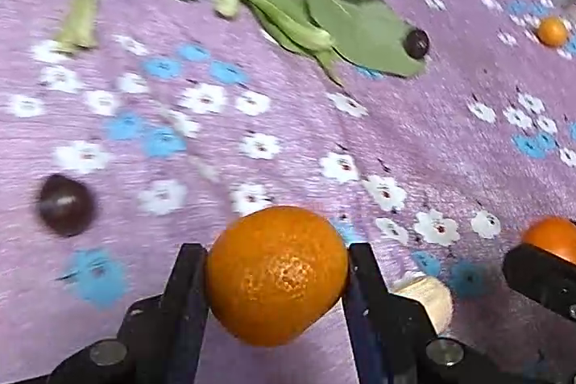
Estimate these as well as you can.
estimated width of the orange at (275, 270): 3 cm.
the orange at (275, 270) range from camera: 10 cm.
